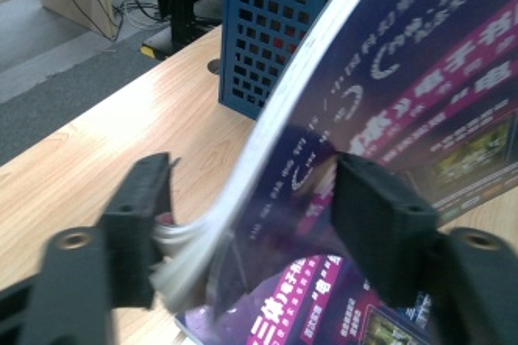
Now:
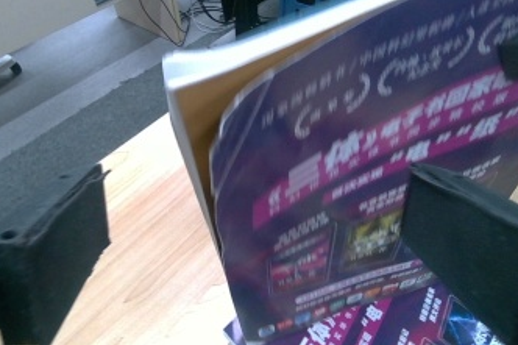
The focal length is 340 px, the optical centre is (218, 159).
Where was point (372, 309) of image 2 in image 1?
[321, 283]
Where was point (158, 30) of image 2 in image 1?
[88, 23]
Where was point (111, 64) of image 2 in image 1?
[35, 57]
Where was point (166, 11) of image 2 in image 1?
[97, 3]
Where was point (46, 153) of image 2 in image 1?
out of view
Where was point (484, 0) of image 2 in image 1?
out of view
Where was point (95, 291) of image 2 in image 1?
hidden
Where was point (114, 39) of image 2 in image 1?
[39, 31]
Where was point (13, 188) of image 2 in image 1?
out of view
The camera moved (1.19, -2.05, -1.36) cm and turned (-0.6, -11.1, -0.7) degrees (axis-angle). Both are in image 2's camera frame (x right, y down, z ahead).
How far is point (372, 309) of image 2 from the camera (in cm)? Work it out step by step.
Match in image 1: (321, 283)
Lens distortion: small
Corrected for the turn = (321, 283) rotated by (0.6, 11.1, 0.7) degrees = (396, 291)
Parallax in x = 396 - 372 = 24 px
Pixels from centre = 396 - 218 = 178 px
Depth = (focal length × move right - pixels from centre × move ahead) / parallax = (340 × 1.19 - 178 × (-1.36)) / 24 = (404.6 - (-242.08)) / 24 = 646.68 / 24 = 26.9 cm
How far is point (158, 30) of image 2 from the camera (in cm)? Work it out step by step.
Match in image 1: (88, 23)
Lens distortion: small
Corrected for the turn = (88, 23) rotated by (0.6, 11.1, 0.7) degrees = (160, 25)
Parallax in y = 25 - 30 = -5 px, too small to triangulate
Depth by eye ≈ 185.2 cm
